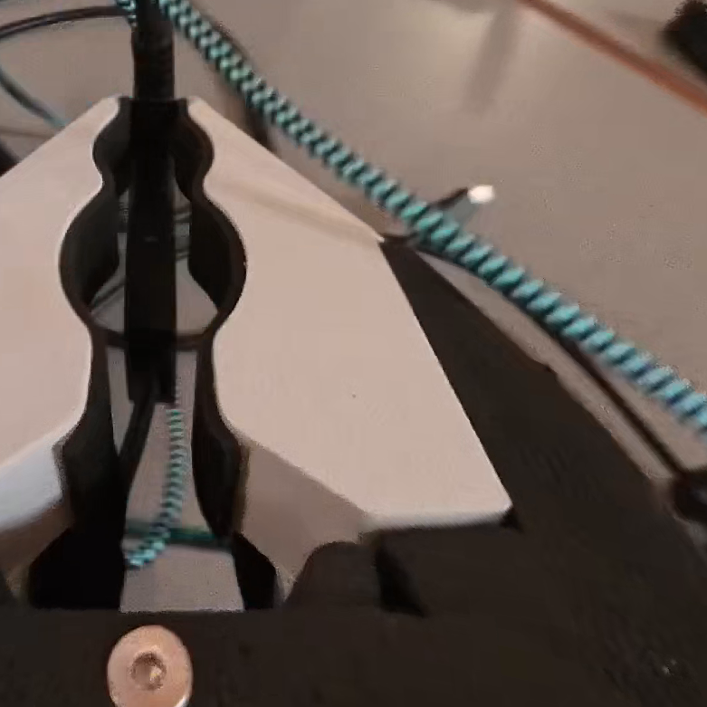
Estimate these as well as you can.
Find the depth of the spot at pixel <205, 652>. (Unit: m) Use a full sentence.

Looking through the camera, the spot at pixel <205, 652> is about 0.057 m away.

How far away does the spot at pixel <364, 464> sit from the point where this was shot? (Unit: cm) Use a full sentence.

From where the picture was taken, the spot at pixel <364, 464> is about 7.5 cm away.

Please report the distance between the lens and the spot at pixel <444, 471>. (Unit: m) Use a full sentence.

The spot at pixel <444, 471> is at a depth of 0.077 m.

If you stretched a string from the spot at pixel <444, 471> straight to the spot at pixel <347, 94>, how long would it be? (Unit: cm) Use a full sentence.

The actual distance between the spot at pixel <444, 471> and the spot at pixel <347, 94> is close to 28.2 cm.

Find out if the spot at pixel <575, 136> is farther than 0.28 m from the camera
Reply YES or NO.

YES

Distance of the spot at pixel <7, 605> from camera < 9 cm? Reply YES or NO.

YES

